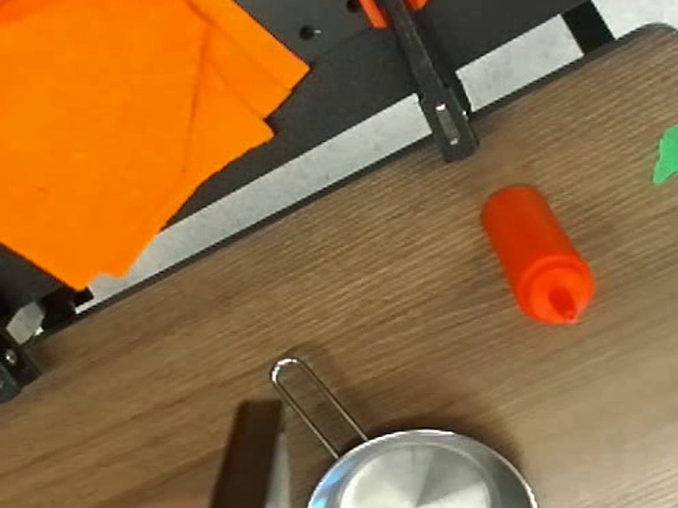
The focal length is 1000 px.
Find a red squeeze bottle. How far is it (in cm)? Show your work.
Position in the image: (543, 265)
Edges: (506, 275), (566, 237)
Size in the image = sqrt((566 - 506)^2 + (275 - 237)^2) = 71 px
Real size: about 3.3 cm
Depth = focal length * real size / size in the image = 1000 * 3.3 / 71 = 46.5 cm
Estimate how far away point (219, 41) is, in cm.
45.5
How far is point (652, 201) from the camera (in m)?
0.522
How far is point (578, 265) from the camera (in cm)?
44.2
